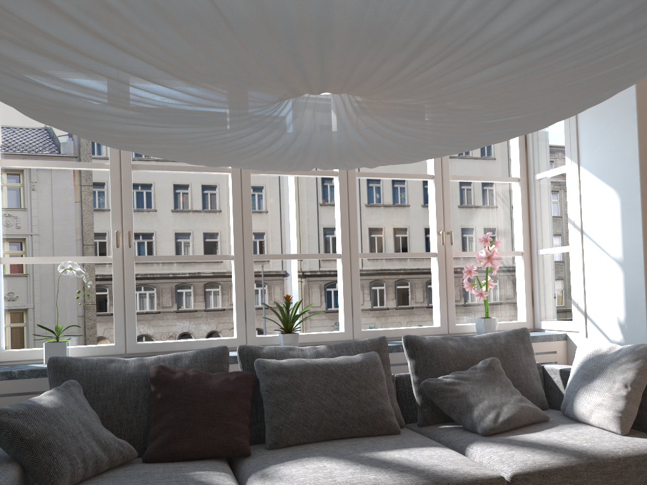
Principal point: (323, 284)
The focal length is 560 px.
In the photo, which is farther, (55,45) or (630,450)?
(630,450)

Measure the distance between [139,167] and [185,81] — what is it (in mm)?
2555

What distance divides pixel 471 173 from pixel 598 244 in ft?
166

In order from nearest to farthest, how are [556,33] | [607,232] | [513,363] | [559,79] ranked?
[556,33] < [559,79] < [513,363] < [607,232]

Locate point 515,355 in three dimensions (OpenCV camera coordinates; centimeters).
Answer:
(109, 40, 316)

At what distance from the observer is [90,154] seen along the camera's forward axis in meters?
55.6

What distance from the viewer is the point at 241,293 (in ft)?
11.1

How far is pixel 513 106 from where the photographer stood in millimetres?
1021

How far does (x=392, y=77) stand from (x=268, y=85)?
7.5 inches

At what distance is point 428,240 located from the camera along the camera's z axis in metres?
52.4

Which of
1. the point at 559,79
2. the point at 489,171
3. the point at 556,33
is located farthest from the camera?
the point at 489,171

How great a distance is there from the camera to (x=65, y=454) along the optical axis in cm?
207

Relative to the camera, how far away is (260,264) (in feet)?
188

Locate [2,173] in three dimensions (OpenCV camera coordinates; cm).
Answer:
(-3127, -1082, 5438)

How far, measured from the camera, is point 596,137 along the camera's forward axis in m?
3.42

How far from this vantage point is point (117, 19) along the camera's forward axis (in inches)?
27.4

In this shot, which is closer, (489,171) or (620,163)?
(620,163)

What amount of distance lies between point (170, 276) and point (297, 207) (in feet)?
49.2

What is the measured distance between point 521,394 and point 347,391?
1.05 meters

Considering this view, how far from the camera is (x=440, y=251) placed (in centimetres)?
379

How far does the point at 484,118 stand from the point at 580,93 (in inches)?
6.8

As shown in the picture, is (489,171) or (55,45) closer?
(55,45)

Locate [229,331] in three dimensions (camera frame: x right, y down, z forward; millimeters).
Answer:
(-9546, 4821, 56847)
